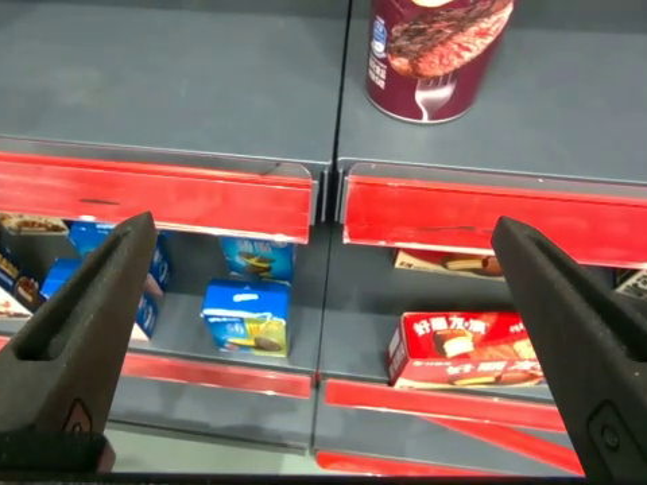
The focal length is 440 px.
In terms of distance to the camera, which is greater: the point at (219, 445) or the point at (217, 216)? the point at (219, 445)
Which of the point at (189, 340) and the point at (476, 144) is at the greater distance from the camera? the point at (189, 340)
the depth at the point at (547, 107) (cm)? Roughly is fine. around 26 cm
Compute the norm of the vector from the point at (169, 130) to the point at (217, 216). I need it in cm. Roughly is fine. around 6 cm
